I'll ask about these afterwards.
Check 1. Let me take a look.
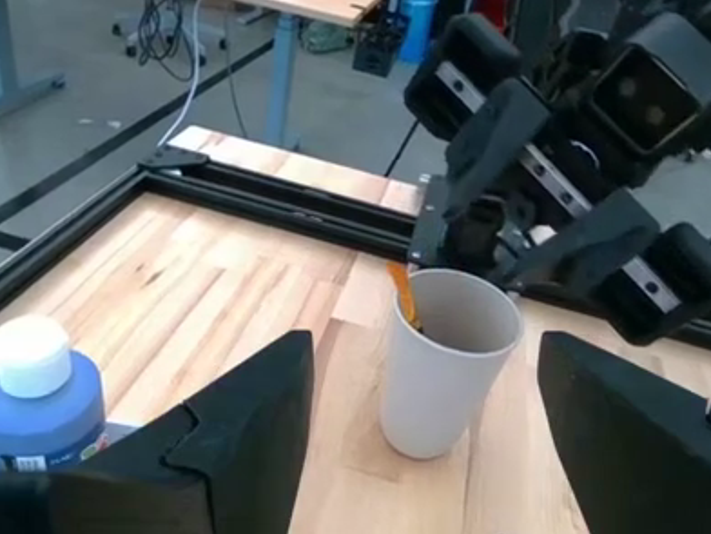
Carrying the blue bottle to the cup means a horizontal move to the right in the frame.
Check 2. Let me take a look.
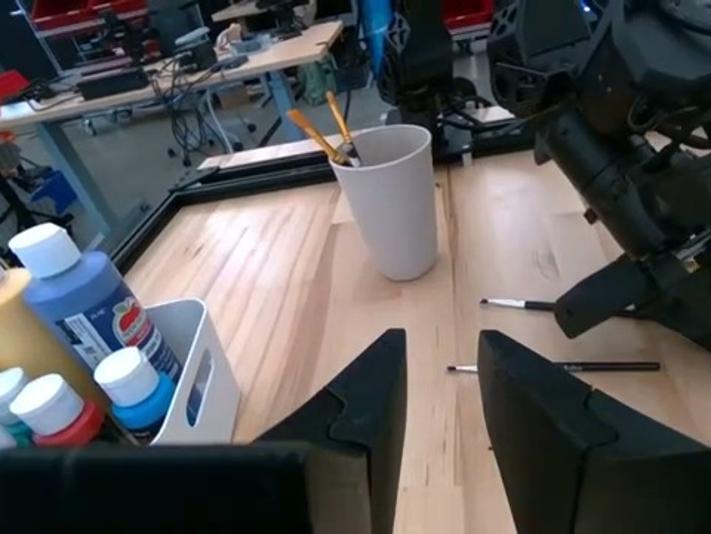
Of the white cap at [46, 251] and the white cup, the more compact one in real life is the white cap.
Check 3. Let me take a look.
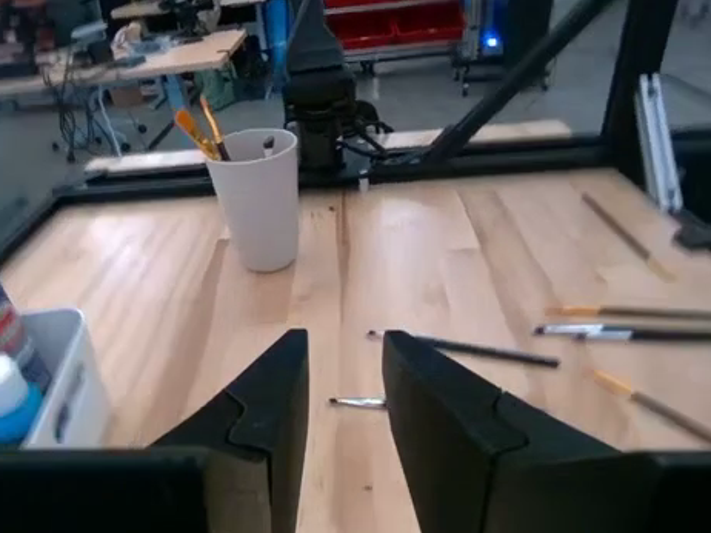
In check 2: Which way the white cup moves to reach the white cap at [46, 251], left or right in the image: left.
